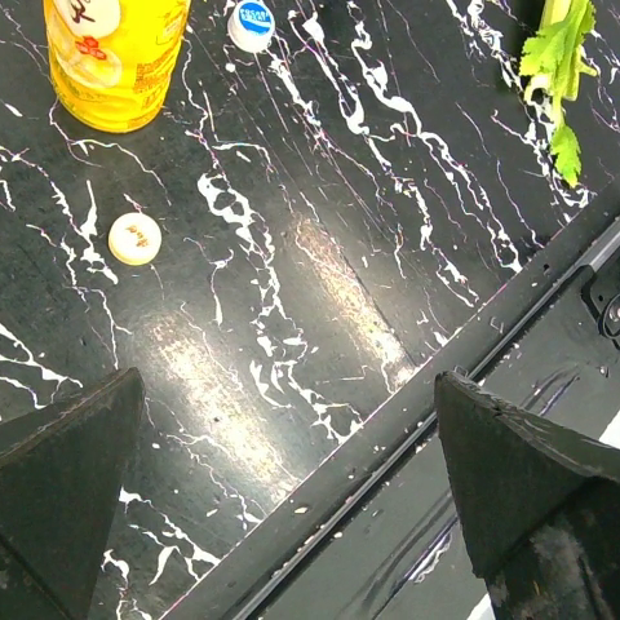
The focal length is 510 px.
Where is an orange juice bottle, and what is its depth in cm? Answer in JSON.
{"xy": [113, 48], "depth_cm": 23.2}
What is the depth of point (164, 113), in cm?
32.8
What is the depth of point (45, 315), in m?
0.287
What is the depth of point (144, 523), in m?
0.294
